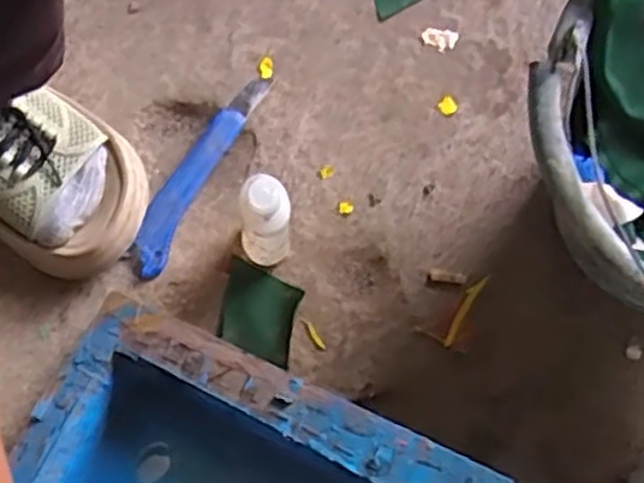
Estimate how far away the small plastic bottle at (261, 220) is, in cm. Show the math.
Edges: (263, 173), (263, 267)
True span parallel to the image plane ≈ 6.0 cm
Span in pixels = 267 − 173 = 94 px
Focal length ≈ 800 px
Distance = focal length × true span / span in pixels = 800 × 6.0 / 94 = 51.1 cm
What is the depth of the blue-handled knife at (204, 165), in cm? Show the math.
Edges: (255, 78), (138, 278)
True span parallel to the image plane ≈ 16.5 cm
Span in pixels = √((255 − 138)² + (278 − 78)²) = 232 px
Distance = focal length × true span / span in pixels = 800 × 16.5 / 232 = 56.9 cm
